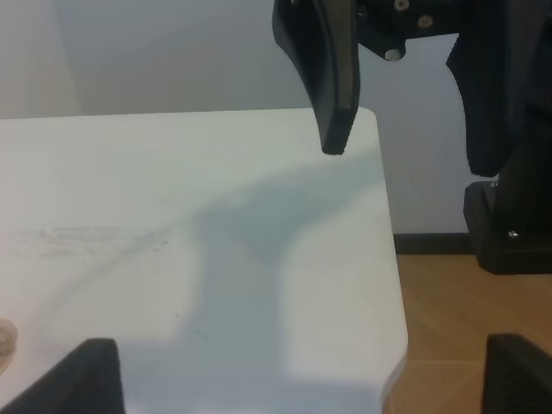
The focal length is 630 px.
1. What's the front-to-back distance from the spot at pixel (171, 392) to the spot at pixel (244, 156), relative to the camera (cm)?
18.6 centimetres
